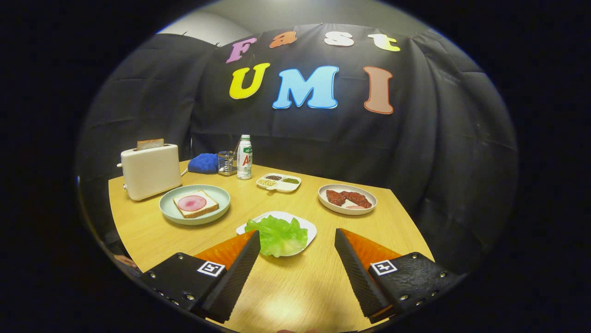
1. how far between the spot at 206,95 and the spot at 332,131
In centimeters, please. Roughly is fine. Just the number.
108
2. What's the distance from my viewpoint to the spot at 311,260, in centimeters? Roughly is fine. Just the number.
23
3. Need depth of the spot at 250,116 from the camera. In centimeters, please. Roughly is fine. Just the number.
87
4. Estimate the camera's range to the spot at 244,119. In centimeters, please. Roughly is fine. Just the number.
90
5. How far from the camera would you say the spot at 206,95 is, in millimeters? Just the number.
910
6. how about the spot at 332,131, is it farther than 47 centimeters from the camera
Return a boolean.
true
